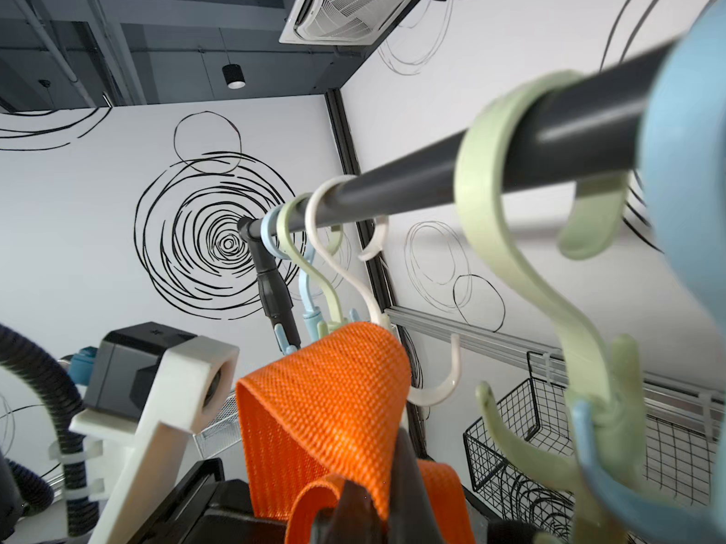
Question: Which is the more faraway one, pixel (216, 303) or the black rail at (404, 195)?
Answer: Pixel (216, 303).

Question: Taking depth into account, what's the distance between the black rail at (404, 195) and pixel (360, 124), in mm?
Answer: Around 659 mm.

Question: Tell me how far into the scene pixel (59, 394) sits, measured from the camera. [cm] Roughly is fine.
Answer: Around 13 cm.

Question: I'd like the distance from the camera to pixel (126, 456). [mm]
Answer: Around 133 mm.

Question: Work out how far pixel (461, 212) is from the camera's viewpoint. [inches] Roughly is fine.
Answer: Around 3 in.

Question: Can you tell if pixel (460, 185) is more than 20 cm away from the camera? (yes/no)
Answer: No.

